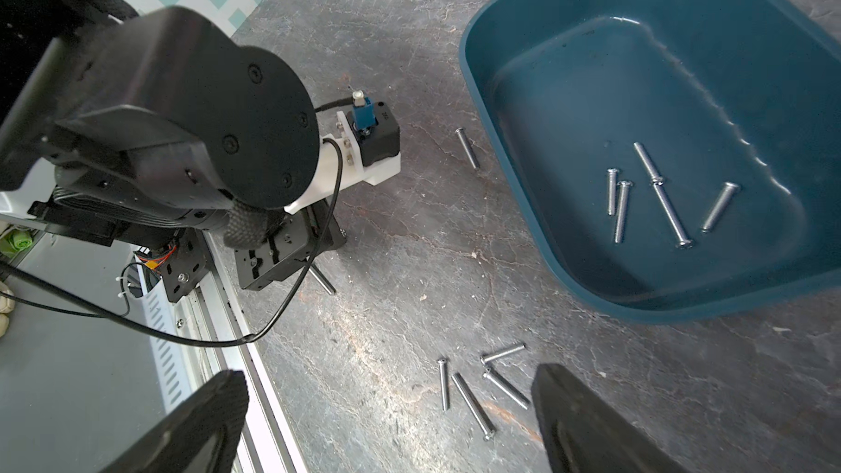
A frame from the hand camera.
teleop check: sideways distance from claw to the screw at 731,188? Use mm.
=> right by 223 mm
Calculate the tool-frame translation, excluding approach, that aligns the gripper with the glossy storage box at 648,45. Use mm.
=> right by 211 mm, then up by 90 mm
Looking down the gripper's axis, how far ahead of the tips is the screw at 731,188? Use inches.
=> 5.1 in
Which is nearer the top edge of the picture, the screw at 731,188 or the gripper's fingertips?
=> the screw at 731,188
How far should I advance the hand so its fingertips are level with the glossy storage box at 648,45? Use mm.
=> 227 mm
